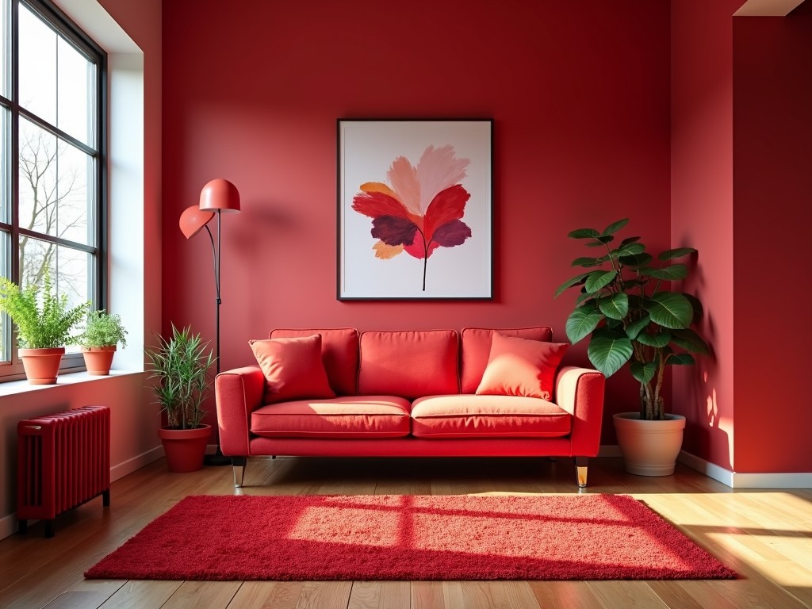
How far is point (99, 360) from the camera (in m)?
3.94
